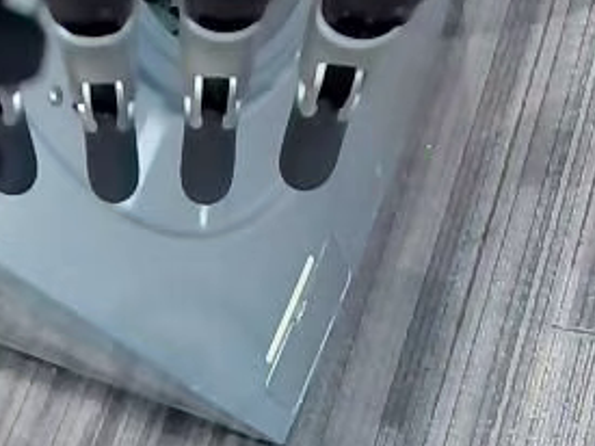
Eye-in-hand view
> What's the spatial distance between the surface at 368,382 and the surface at 5,245?
0.423 m.
> What's the spatial distance between the surface at 308,98 and the surface at 236,81?
0.018 m.
> What's the spatial distance between the surface at 85,438 and the surface at 529,92?
0.580 m.
> In this picture, how far from the camera is the surface at 308,98?
0.157 m.
> is the camera less than 0.3 m away from the surface at 284,373
(yes/no)
No.
